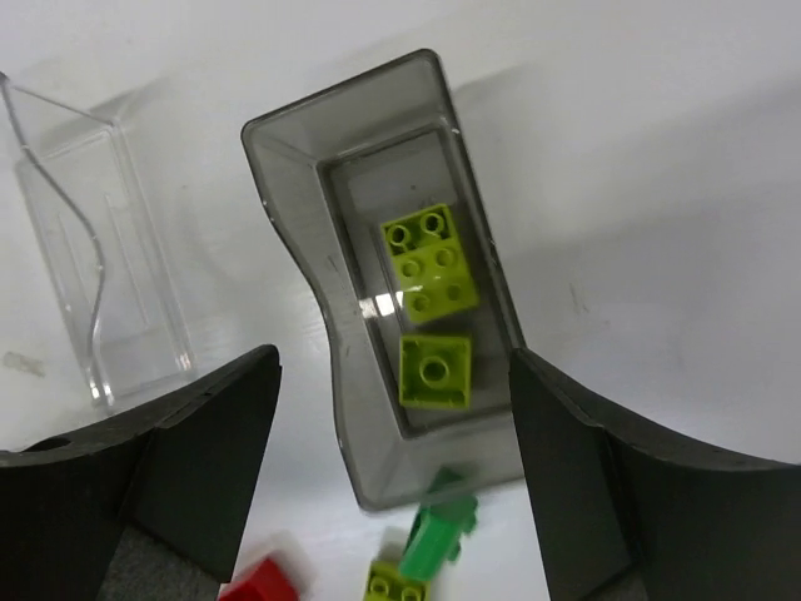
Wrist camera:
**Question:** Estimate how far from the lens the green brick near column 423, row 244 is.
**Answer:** 222 millimeters

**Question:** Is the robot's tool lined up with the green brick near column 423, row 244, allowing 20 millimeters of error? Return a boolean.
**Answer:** false

